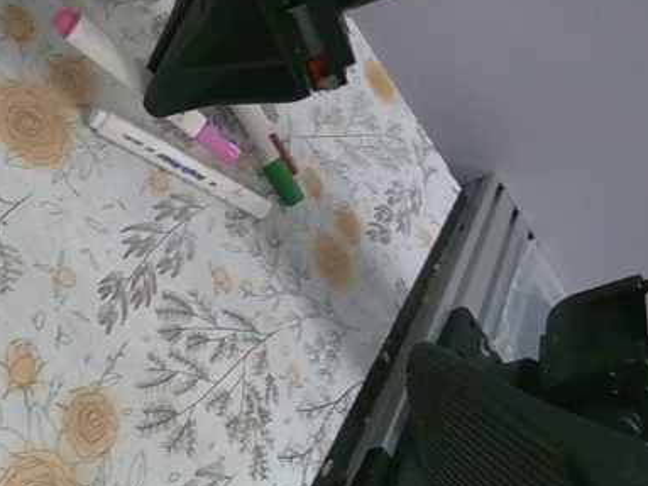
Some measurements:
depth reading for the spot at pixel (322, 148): 524mm
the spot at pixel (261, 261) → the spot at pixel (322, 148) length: 132mm
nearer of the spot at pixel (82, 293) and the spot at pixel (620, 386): the spot at pixel (82, 293)
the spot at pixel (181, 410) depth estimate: 337mm
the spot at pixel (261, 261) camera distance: 423mm
